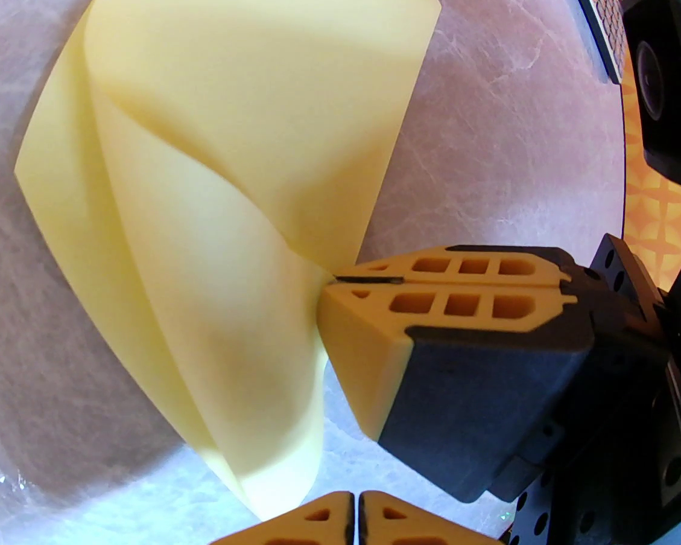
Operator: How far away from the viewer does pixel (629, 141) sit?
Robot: 44.2 centimeters
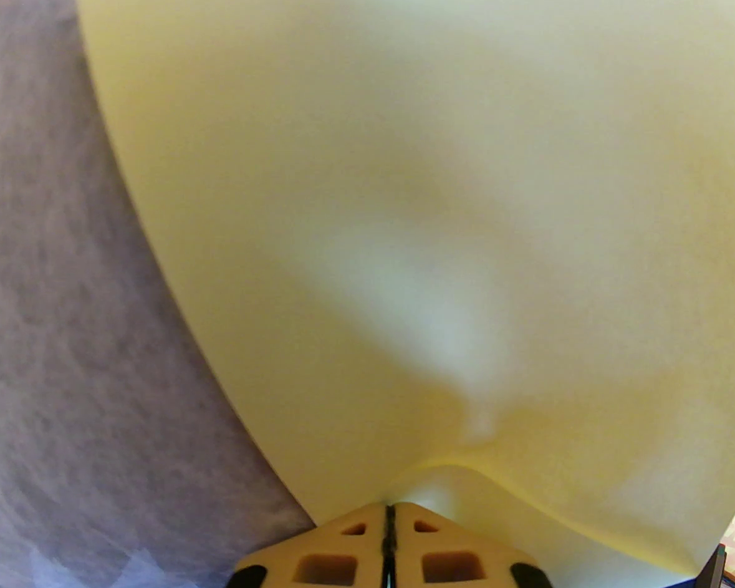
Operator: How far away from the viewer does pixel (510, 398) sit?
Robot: 6.9 centimeters
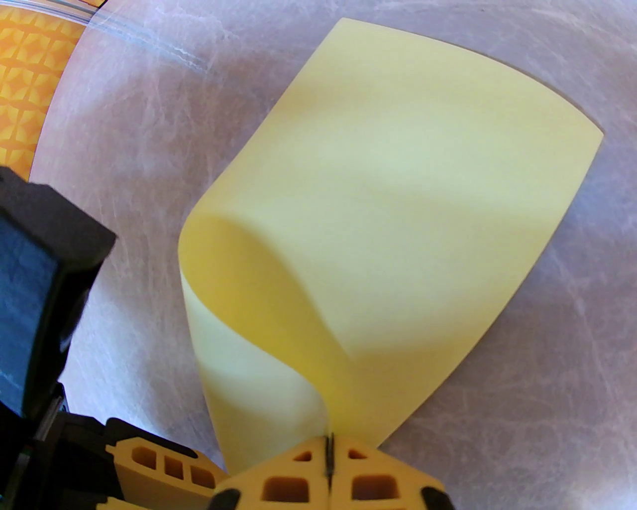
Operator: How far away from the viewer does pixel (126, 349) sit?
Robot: 15.6 centimeters
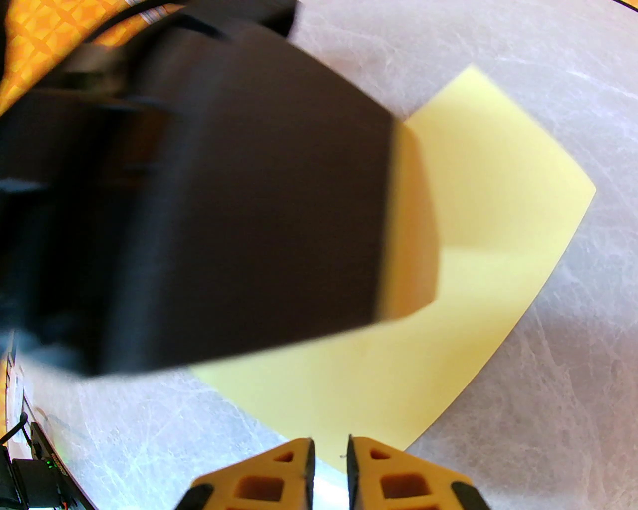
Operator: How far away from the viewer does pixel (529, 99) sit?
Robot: 16.2 centimeters
